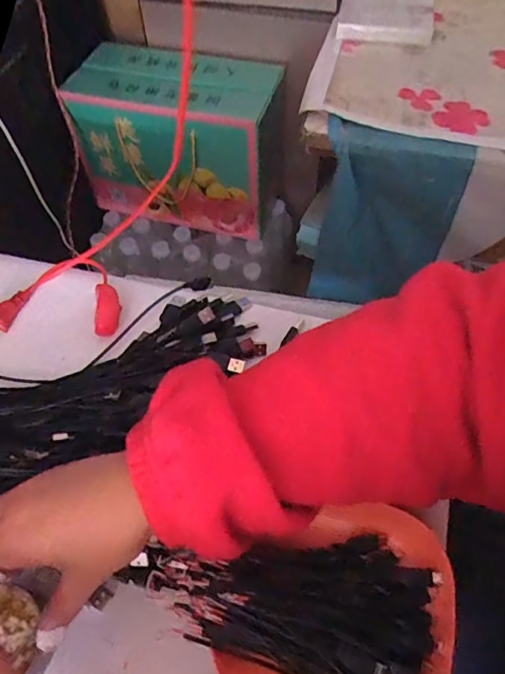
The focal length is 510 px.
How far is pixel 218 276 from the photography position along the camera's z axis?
0.899 metres

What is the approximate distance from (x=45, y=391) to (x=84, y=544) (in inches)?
6.92

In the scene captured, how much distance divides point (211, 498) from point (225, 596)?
0.277 feet

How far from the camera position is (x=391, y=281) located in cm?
77.1

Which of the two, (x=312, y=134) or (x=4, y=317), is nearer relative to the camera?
(x=4, y=317)

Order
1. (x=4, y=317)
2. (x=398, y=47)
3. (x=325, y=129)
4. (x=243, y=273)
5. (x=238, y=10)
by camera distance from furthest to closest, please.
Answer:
(x=243, y=273) → (x=238, y=10) → (x=398, y=47) → (x=325, y=129) → (x=4, y=317)

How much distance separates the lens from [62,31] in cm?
92.6

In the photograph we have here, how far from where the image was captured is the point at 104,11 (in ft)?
2.817

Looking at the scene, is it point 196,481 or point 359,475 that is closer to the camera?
point 196,481

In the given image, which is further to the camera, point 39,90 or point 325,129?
point 39,90

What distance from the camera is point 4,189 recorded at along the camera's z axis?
0.693 metres

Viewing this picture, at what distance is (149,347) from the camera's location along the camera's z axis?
44.6cm

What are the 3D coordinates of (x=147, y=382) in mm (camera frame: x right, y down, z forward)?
(-84, 37, 407)

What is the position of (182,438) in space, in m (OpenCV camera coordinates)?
(-0.036, 0.052, 0.263)

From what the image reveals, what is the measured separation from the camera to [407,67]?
2.133 feet

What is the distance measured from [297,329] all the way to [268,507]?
202 millimetres

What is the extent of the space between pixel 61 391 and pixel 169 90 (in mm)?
526

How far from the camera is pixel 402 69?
25.58 inches

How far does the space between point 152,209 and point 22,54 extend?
0.316 metres

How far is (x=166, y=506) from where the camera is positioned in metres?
0.269

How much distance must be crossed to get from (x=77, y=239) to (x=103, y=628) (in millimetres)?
687

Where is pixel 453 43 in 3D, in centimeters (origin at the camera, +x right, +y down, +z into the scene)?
(24.3, -35.4, 61.5)

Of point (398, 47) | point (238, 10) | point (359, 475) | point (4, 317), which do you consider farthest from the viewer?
point (238, 10)
